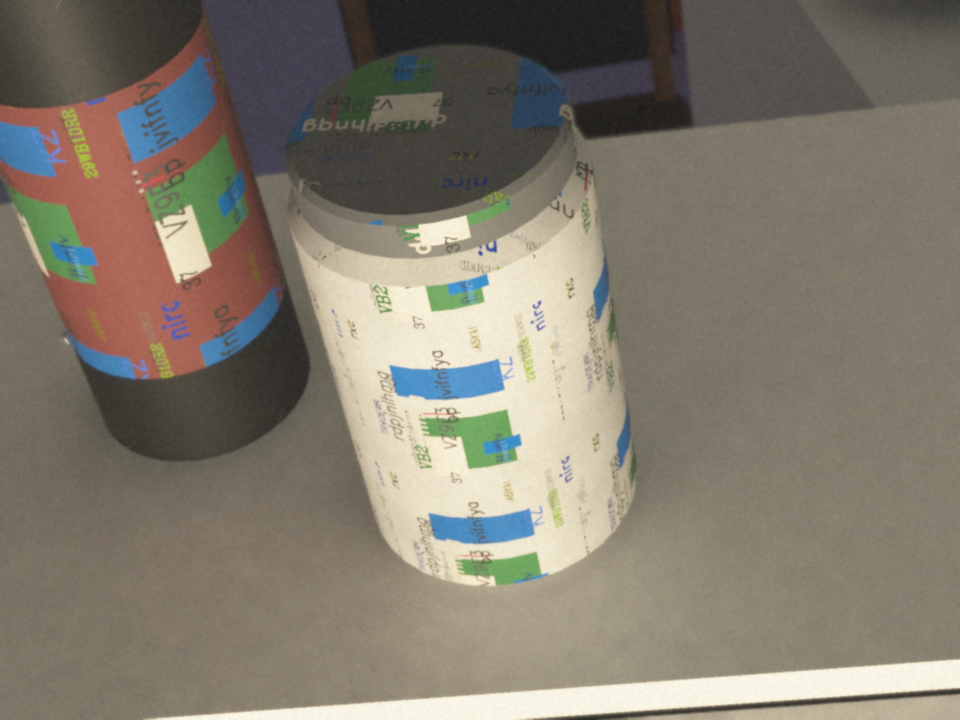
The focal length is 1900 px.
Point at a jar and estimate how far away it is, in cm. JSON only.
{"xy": [466, 309], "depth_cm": 50.2}
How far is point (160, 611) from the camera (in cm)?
60.1
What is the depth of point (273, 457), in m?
0.643
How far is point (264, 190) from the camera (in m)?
0.752
